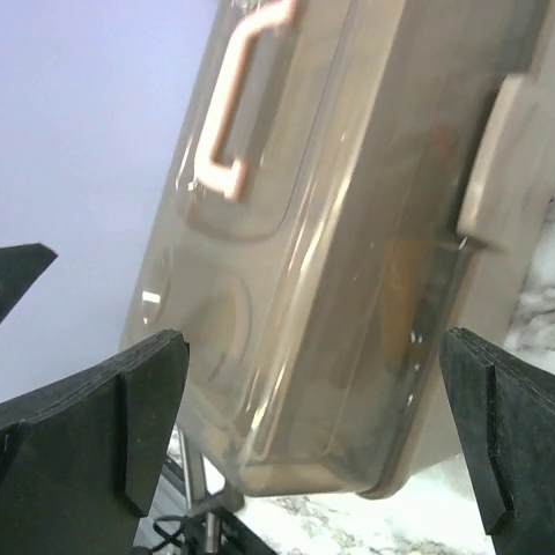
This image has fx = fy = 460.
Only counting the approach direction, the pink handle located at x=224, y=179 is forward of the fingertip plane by 140 millimetres.
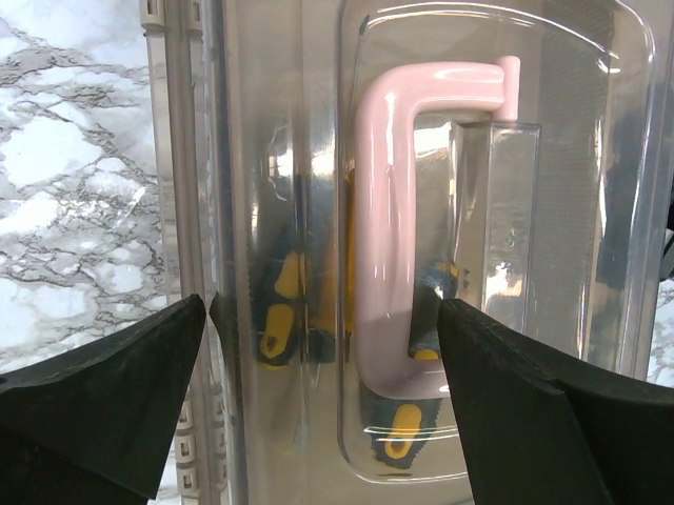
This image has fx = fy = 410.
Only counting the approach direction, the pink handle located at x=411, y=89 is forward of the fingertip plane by 40 millimetres.
